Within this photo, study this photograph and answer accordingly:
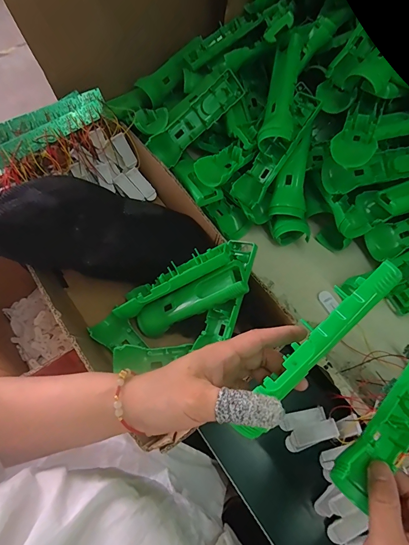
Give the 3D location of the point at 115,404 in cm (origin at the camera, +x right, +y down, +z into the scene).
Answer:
(-6.5, 9.7, 24.3)

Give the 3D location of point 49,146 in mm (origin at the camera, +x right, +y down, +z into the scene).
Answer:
(-217, -177, 465)

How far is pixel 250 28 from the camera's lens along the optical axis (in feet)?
1.546

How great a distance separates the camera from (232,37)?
18.73 inches

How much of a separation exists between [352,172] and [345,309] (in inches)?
10.96

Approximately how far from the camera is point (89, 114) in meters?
0.476

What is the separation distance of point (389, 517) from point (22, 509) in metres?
0.252

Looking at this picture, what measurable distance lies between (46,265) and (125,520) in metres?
0.292

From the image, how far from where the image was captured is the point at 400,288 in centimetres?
45.3

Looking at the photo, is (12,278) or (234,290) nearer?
(234,290)

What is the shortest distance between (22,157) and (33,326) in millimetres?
670

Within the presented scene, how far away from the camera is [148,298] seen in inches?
16.04

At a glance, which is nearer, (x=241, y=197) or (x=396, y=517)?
(x=396, y=517)

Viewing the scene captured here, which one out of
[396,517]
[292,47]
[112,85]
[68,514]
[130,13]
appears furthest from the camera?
[112,85]

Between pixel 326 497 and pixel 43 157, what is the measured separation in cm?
56.4

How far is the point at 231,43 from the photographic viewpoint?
48.0 cm

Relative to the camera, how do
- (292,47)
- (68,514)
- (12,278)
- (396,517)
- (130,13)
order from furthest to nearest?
(12,278) > (130,13) > (292,47) > (396,517) > (68,514)

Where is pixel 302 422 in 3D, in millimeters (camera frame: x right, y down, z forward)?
(123, 188, 416)

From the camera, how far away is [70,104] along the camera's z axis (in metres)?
0.478

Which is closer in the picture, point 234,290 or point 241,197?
point 234,290

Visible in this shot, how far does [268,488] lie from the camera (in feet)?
1.666

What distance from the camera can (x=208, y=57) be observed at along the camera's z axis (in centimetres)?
48.9

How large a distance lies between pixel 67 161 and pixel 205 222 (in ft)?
0.720
